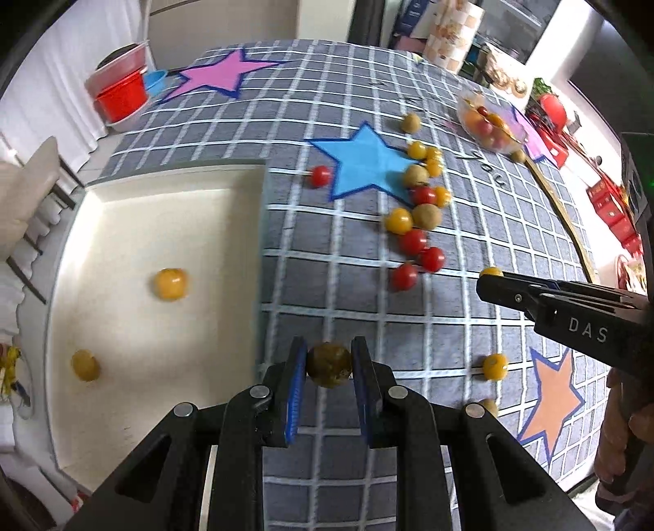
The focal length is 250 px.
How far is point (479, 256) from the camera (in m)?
0.22
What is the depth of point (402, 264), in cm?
18.9
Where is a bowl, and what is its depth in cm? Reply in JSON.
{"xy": [505, 135], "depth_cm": 24.1}
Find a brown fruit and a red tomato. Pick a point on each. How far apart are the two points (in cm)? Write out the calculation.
Brown fruit: pixel (428, 216), depth ≈ 20.3 cm
Red tomato: pixel (412, 242), depth ≈ 19.6 cm
Offset in the image plane ≈ 3.1 cm
Depth offset = 20.3 - 19.6 = 0.7 cm
Distance = √(offset in the image plane² + depth offset²) = √(3.1² + 0.7²) = 3.2 cm
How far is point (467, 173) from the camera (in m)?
0.26
